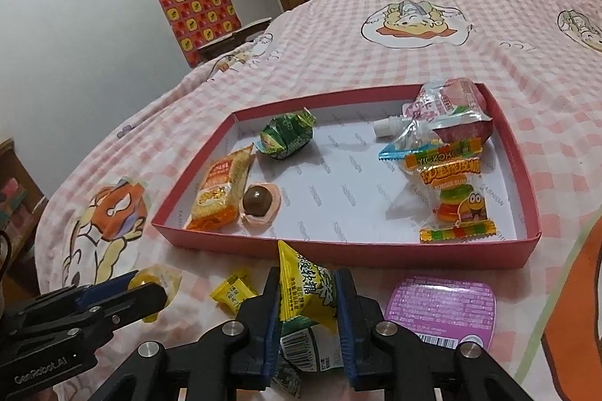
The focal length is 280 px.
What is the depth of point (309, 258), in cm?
16.6
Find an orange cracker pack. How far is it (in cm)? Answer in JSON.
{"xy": [221, 190], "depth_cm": 22.3}
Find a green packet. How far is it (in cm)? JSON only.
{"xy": [289, 132], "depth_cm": 23.8}
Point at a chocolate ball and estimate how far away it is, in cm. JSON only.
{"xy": [259, 199], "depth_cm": 21.3}
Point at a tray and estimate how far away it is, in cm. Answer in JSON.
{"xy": [356, 251], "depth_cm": 14.4}
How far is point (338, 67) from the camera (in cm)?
42.8
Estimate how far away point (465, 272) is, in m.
0.14
